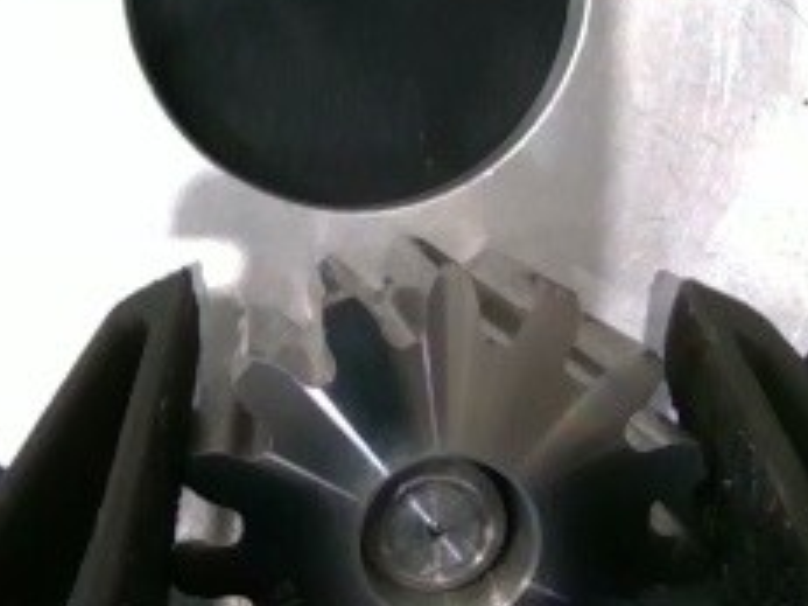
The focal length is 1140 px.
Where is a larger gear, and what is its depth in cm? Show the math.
Pixel: (435, 558)
Opposite edges: (189, 475), (679, 577)
Span in the image = sqrt((679 - 189)**2 + (577 - 475)**2) = 501 px
True span ~ 4.7 cm
Depth = focal length * true span / span in the image = 1140 * 4.7 / 501 = 10.7 cm
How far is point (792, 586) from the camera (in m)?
0.090
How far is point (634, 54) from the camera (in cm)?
12.9
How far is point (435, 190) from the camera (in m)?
0.135
